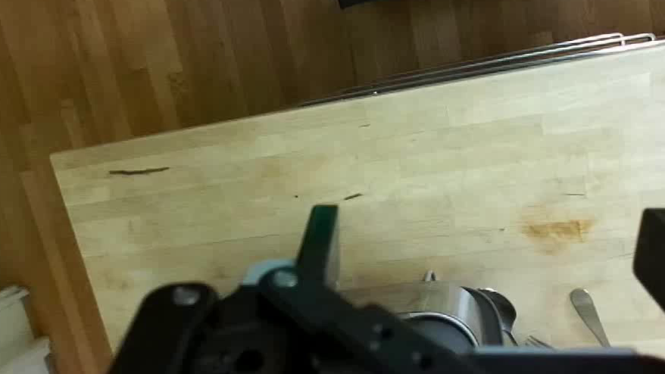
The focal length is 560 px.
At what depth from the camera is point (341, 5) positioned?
141.2cm

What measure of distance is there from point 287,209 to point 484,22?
953mm

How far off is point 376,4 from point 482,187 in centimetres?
99.5

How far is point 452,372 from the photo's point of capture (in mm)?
81

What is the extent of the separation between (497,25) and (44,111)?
4.735ft

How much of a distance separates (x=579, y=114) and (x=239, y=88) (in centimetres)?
123.6

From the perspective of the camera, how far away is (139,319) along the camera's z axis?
10.5cm

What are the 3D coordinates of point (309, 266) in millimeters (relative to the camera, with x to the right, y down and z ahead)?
(-5, 18, 126)

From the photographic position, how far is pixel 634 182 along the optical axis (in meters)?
0.525

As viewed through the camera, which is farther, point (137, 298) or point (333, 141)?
point (137, 298)

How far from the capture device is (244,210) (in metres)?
0.664

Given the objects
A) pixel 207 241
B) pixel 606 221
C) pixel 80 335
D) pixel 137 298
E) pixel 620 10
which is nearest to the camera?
pixel 606 221

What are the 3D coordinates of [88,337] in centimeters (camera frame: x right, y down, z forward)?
(-85.5, 53.0, 206.9)

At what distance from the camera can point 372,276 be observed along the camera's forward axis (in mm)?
638

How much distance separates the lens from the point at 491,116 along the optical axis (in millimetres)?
549

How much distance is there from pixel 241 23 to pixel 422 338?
5.202 feet

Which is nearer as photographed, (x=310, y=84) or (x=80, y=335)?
(x=310, y=84)

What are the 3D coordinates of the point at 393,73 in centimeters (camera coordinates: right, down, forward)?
(16.5, -30.5, 147.5)

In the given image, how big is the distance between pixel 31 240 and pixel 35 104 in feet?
1.590

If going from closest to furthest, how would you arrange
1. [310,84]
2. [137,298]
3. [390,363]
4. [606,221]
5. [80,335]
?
[390,363] → [606,221] → [137,298] → [310,84] → [80,335]

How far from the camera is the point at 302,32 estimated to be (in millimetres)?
1525

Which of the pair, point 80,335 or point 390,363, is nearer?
point 390,363

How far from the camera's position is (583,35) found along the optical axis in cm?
130.3
